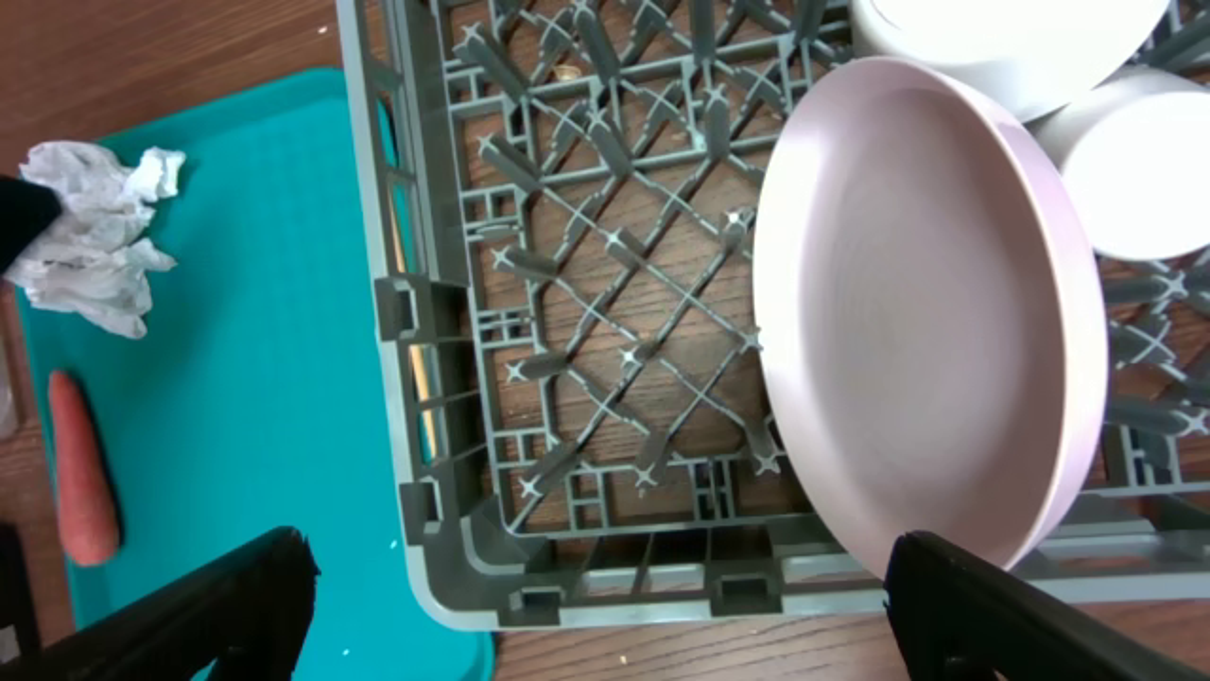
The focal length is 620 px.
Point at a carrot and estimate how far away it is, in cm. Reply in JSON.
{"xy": [89, 540], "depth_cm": 40.9}
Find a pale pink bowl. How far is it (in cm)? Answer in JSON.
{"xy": [931, 309], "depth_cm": 21.6}
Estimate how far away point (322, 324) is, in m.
0.40
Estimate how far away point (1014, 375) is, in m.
0.18
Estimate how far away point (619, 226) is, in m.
0.36
